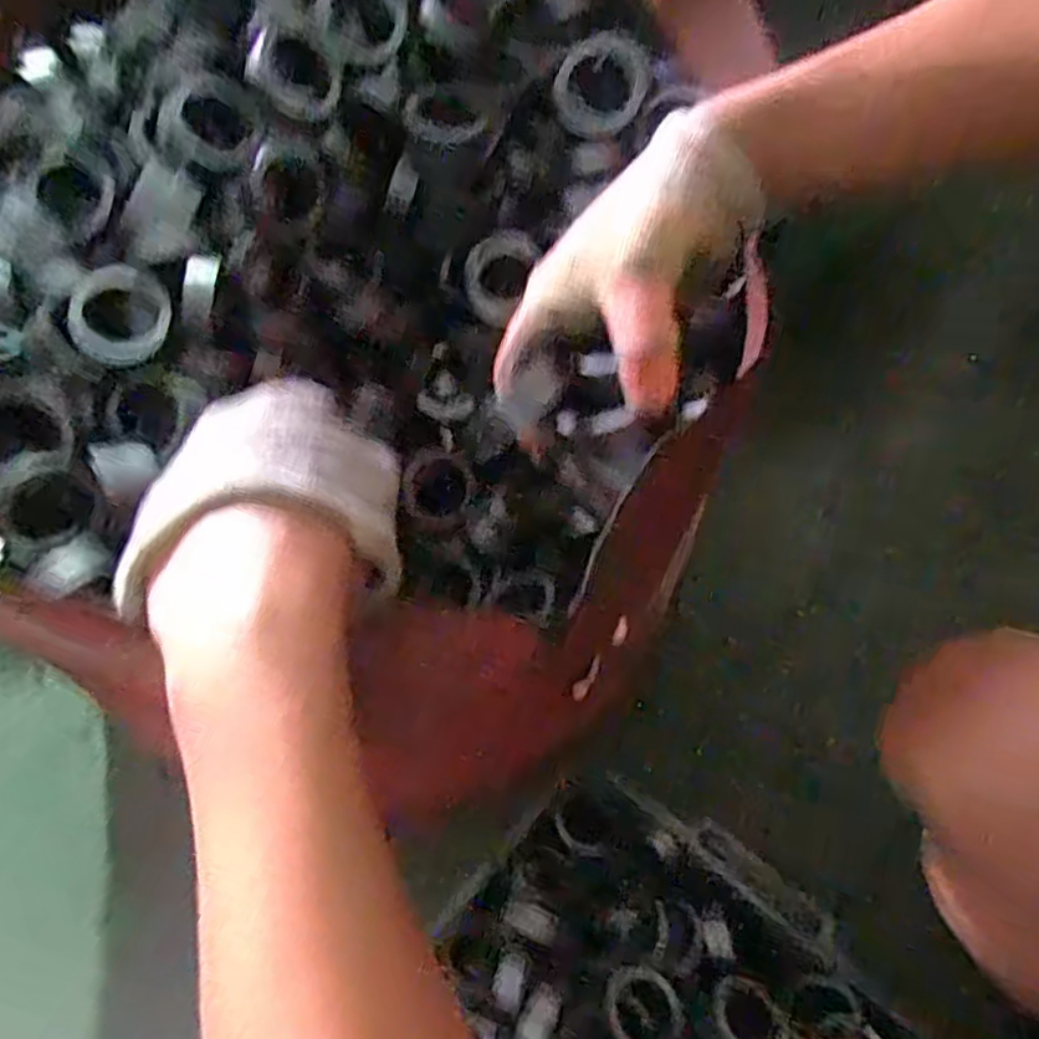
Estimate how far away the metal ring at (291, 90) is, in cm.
48.9
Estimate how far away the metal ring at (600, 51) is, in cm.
50.9
